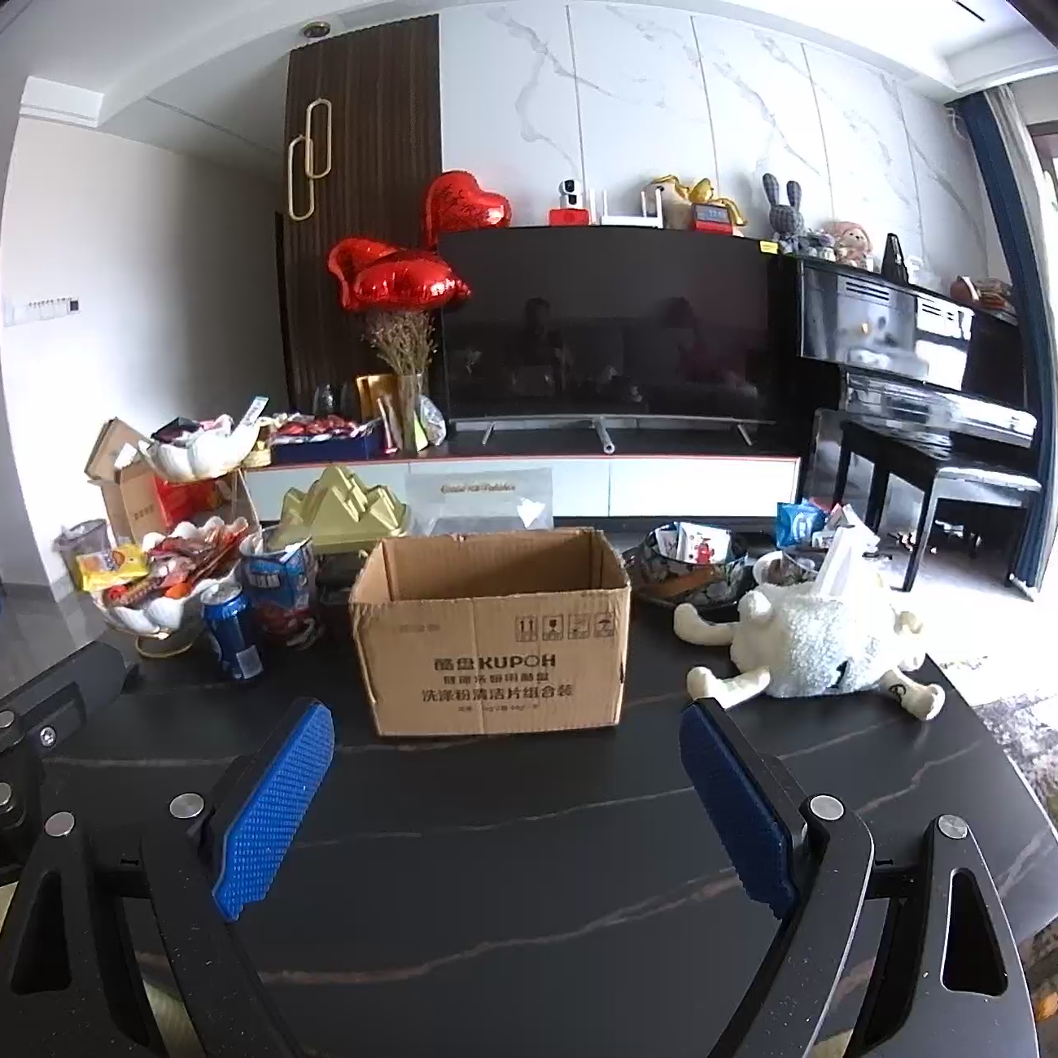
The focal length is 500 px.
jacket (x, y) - not in this picture
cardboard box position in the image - (491, 631)
